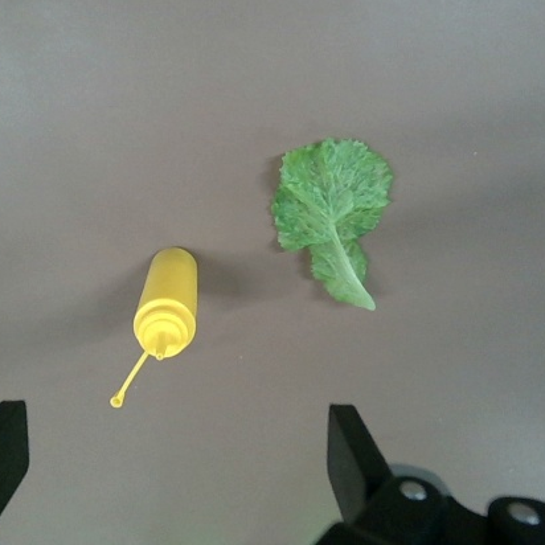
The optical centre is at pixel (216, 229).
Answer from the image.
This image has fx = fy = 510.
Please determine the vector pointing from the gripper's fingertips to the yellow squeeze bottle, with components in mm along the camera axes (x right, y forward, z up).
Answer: (-27, 217, -8)
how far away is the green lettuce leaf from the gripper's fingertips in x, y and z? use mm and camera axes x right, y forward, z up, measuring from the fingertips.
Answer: (121, 321, 90)
